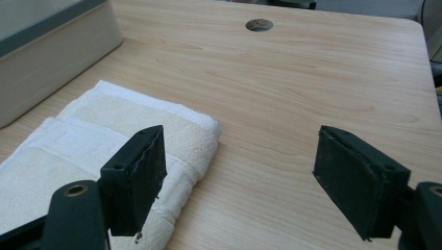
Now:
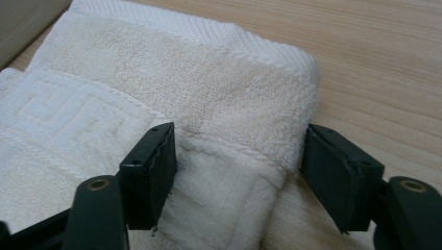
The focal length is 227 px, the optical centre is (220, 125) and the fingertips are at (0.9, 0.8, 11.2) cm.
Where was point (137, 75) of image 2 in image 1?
[127, 124]
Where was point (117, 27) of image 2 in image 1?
[120, 101]
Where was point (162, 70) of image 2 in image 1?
[141, 121]
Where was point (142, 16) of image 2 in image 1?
[135, 97]
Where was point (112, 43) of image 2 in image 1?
[115, 108]
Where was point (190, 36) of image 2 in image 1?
[159, 107]
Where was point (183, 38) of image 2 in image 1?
[155, 107]
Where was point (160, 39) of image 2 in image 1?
[143, 107]
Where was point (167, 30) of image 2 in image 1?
[147, 104]
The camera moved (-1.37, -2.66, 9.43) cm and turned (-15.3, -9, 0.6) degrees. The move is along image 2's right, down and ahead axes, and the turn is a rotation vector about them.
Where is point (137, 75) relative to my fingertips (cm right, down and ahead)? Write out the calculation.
Same point in image 1: (127, 124)
Lens distortion: small, but the shift is too small to rely on once the turn is undone
Depth by eye ≈ 10.9 cm
Right of the camera = (x - centre x) * depth / focal length = (137 - 220) * 10.9 / 227 = -4.0 cm
Down from the camera = (y - centre y) * depth / focal length = (75 - 125) * 10.9 / 227 = -2.4 cm
From the fingertips = (right, down, depth) - fingertips = (-4.0, -2.4, 10.9) - (0.9, 0.8, 11.2) = (-4.9, -3.2, -0.3) cm
Would closing now pinch that exact spot? no
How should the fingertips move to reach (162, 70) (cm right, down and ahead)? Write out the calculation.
Same point in image 1: (141, 121)
Lens distortion: small, but the shift is too small to rely on once the turn is undone
Depth by eye ≈ 10.5 cm
Right of the camera = (x - centre x) * depth / focal length = (162 - 220) * 10.5 / 227 = -2.7 cm
Down from the camera = (y - centre y) * depth / focal length = (70 - 125) * 10.5 / 227 = -2.5 cm
From the fingertips = (right, down, depth) - fingertips = (-2.7, -2.5, 10.5) - (0.9, 0.8, 11.2) = (-3.6, -3.3, -0.7) cm
Would closing now pinch that exact spot? no
